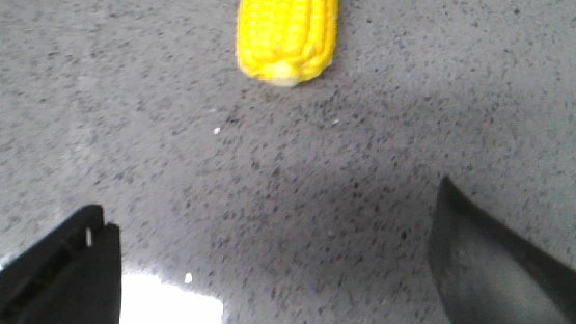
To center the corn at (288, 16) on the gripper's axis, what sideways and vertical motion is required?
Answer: 0.008 m to the right, then 0.024 m up
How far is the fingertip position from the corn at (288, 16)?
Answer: 0.138 m
